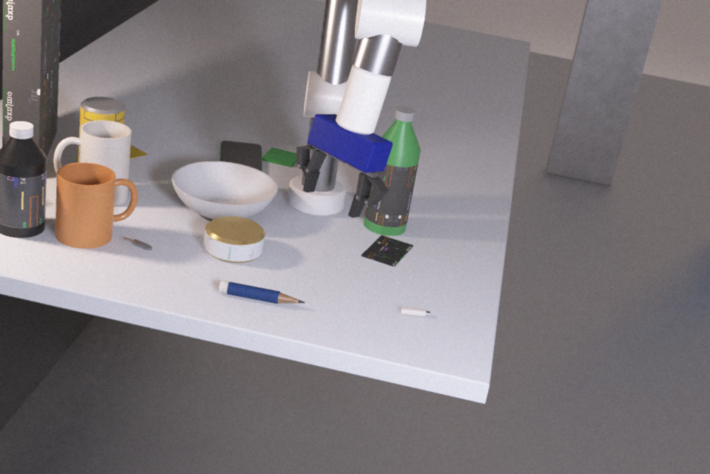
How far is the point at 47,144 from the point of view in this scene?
1.725m

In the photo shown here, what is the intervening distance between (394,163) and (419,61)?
97.6 centimetres

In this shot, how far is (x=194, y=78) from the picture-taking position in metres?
2.183

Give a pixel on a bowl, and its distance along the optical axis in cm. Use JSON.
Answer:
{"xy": [223, 189], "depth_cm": 169.4}

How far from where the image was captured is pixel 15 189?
144.6 centimetres

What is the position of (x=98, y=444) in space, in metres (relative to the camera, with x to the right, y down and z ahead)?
(-0.567, 0.459, 2.385)

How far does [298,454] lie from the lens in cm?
245.9

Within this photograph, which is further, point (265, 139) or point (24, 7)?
point (265, 139)

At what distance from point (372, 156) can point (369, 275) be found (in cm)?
26.7

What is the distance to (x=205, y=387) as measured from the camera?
2.638 m

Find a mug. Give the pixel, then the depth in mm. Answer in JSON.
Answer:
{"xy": [88, 204], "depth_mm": 1452}

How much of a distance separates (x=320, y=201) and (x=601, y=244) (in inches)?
89.38

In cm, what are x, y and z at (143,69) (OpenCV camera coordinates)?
(-42.8, -34.0, 218.5)

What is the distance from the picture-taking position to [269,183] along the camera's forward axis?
1.671 m

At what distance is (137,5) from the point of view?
267.2cm

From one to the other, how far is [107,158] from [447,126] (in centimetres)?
80.4

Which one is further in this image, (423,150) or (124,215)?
(423,150)

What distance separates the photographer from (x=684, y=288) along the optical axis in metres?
3.535

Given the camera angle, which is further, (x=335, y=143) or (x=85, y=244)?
(x=85, y=244)
